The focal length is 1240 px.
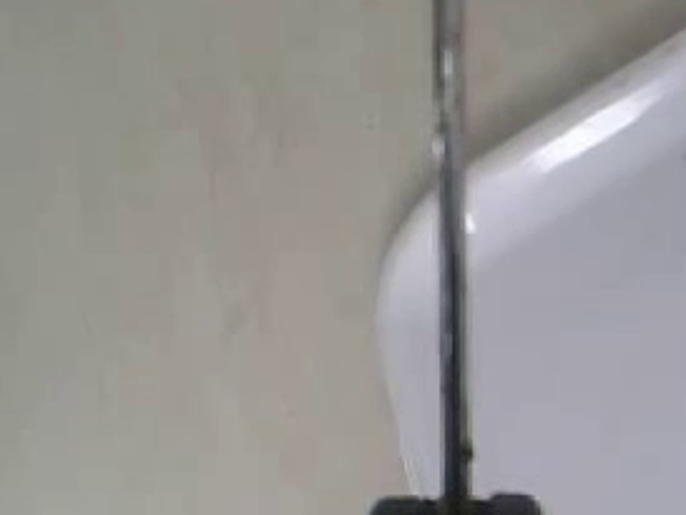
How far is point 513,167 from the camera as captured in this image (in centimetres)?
27.8

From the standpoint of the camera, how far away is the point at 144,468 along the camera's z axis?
0.329 metres

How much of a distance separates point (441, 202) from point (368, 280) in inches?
1.12

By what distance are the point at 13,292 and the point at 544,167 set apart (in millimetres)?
193

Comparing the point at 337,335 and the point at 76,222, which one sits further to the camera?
the point at 76,222

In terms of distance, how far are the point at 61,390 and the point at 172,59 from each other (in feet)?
0.354

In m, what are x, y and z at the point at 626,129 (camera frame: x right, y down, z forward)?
(0.062, -0.028, 0.267)

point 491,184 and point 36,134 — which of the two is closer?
point 491,184

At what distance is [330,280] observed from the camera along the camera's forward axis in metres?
0.313

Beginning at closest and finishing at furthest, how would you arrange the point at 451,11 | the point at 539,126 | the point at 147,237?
the point at 539,126, the point at 451,11, the point at 147,237

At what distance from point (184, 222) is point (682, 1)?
0.154m

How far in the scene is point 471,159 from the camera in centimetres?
29.9

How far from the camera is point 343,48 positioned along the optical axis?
34.4 centimetres

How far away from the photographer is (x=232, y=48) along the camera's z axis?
0.375 metres

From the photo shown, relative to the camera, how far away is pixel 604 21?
0.290 metres

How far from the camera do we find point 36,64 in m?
0.440

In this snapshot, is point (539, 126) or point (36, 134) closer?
point (539, 126)

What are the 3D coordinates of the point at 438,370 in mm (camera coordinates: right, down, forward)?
(22, 26, 278)

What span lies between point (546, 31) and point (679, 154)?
0.185ft

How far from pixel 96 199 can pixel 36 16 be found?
0.330 ft

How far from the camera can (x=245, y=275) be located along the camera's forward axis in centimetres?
33.3

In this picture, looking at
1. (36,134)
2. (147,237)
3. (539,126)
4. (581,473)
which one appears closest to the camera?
(581,473)

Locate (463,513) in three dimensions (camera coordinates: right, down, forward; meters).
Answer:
(0.011, 0.023, 0.111)
